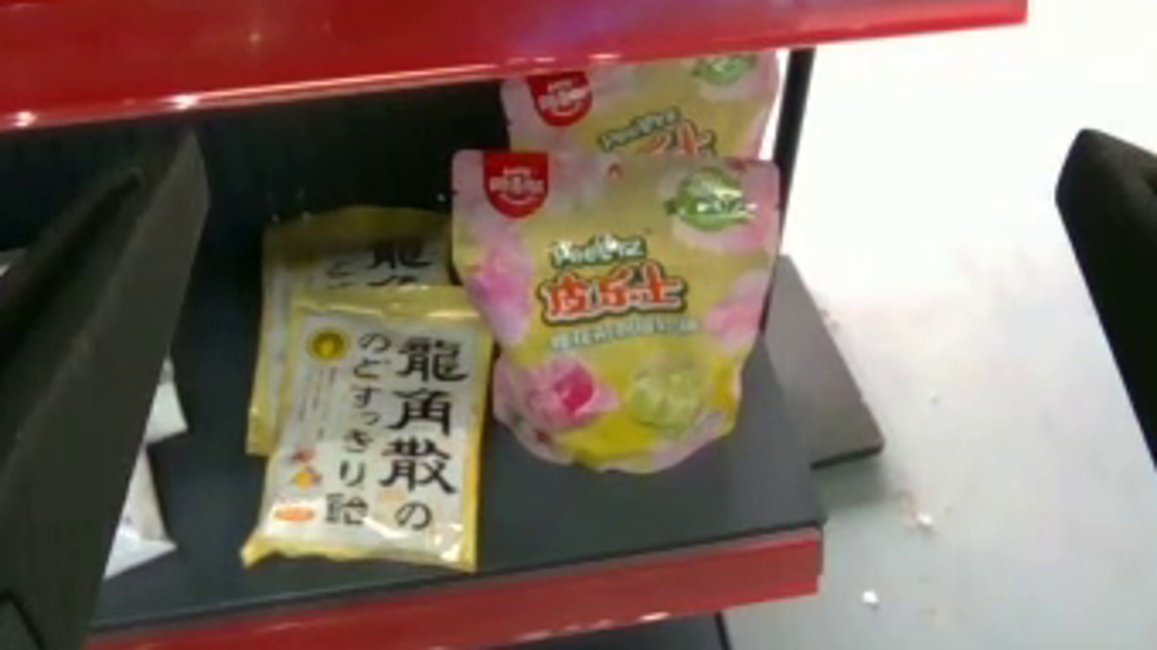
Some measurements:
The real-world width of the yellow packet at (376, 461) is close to 120 millimeters.
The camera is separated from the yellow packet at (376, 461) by 680 millimeters.
